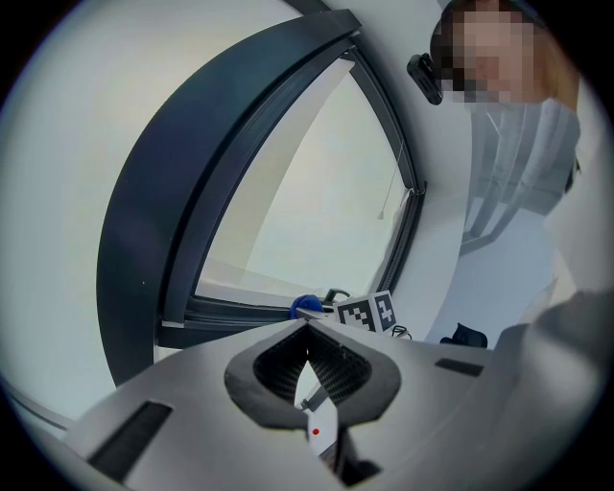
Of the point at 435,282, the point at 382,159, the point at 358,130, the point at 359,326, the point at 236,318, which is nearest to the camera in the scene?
the point at 359,326

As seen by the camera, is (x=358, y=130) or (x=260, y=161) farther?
(x=358, y=130)

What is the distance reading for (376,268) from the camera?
70.6 centimetres

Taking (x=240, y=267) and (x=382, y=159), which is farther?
(x=382, y=159)

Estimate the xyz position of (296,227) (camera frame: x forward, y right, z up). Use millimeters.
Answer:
(341, -21, 45)

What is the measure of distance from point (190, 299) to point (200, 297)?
0.061 feet

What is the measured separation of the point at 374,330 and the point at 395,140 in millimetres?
683

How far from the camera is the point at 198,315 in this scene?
0.590ft

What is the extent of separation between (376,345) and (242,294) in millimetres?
268

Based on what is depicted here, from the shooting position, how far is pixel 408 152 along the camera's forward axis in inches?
19.04

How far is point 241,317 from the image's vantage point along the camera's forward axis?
0.233 metres

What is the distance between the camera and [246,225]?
26.5cm

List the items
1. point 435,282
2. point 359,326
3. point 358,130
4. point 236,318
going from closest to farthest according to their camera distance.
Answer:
point 359,326, point 236,318, point 358,130, point 435,282

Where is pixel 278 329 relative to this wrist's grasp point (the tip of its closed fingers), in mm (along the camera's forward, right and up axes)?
(-21, -26, -2)

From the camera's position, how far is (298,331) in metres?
0.089

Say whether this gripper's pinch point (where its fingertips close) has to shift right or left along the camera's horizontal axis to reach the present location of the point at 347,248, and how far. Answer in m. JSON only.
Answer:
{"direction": "right", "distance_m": 0.138}

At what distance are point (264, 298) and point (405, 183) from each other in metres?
0.867

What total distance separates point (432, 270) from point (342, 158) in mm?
681

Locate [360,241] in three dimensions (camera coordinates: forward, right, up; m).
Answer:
(0.532, 0.208, 0.021)

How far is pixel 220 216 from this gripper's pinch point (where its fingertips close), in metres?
0.177

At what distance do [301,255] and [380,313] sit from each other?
0.233 metres

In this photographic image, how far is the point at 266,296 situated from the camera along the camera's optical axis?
1.037 ft

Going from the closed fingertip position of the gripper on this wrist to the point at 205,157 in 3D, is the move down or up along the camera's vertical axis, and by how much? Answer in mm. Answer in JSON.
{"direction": "up", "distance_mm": 145}

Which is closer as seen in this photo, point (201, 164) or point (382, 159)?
point (201, 164)

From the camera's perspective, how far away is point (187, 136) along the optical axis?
0.097 m

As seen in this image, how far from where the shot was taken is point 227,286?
267 mm

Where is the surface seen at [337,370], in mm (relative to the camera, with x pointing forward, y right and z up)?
(70, 19, -75)
